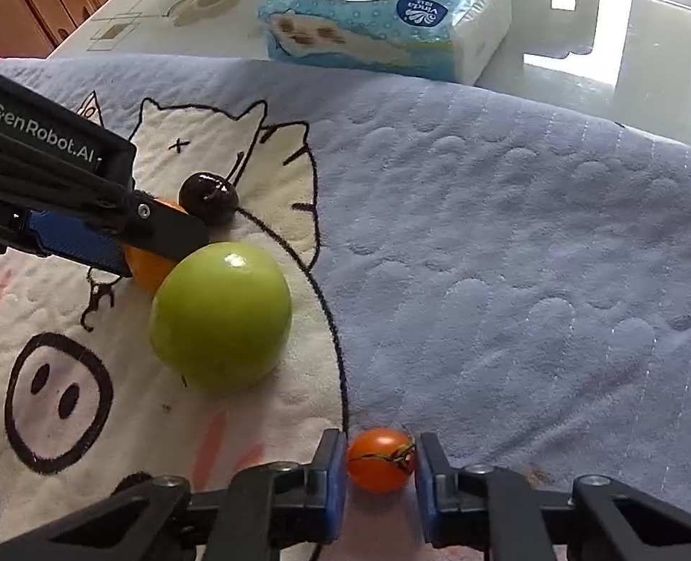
(1) How far back from the lens is the surface at (207, 295)? (Unit: millimeters) Number only.
Solution: 168
(2) How far back from the lens is the surface at (399, 293)? (Unit: millimeters) Number only.
Solution: 197
(3) The surface at (133, 472) is how far from the camera? (Unit: millimeters) Number only.
Solution: 181
